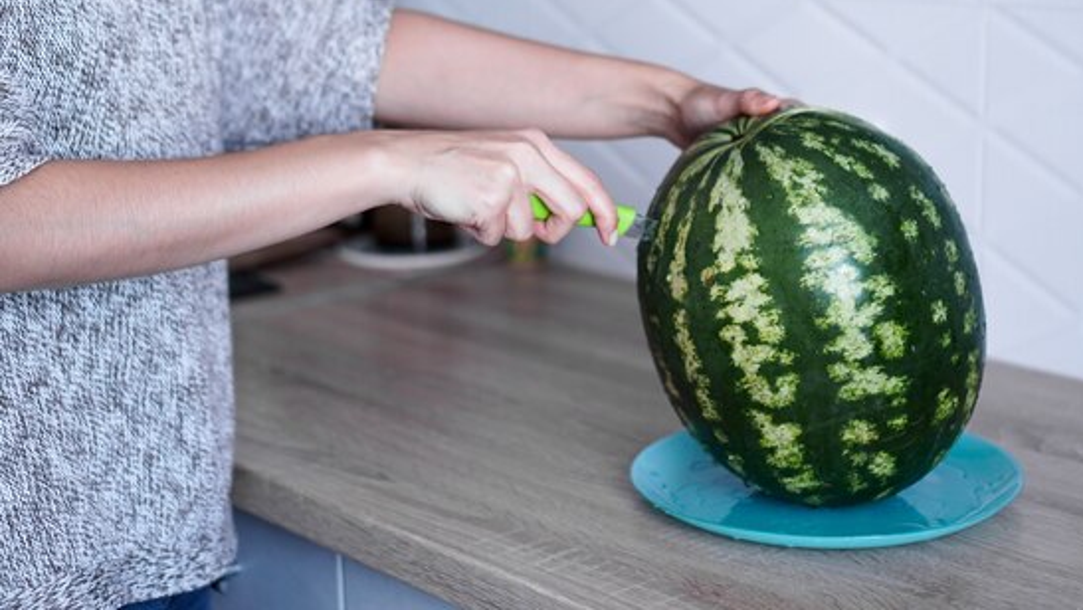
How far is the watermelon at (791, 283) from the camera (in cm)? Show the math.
Endpoints: (816, 108), (816, 507)
Actual span: about 29.8 cm
Apparent span = 507 - 108 = 399 px
Focal length: about 1510 px
Distance from the camera = focal length * actual span / apparent span = 1510 * 29.8 / 399 = 112.8 cm
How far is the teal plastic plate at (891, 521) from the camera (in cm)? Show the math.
Endpoints: (631, 484), (1023, 486)
Actual span: about 31.9 cm
Apparent span = sqrt((1023 - 631)^2 + (486 - 484)^2) = 392 px
Distance from the camera = focal length * actual span / apparent span = 1510 * 31.9 / 392 = 122.9 cm
